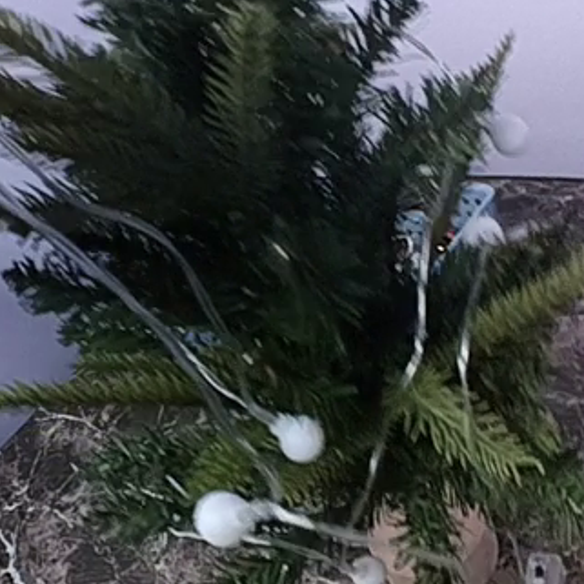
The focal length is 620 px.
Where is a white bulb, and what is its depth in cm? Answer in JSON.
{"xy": [297, 432], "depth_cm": 19.9}
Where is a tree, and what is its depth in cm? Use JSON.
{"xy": [261, 95], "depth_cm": 18.6}
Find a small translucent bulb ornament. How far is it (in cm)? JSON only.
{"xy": [370, 573], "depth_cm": 24.3}
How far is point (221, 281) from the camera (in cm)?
21.8
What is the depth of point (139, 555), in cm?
52.9
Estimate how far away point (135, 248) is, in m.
0.228
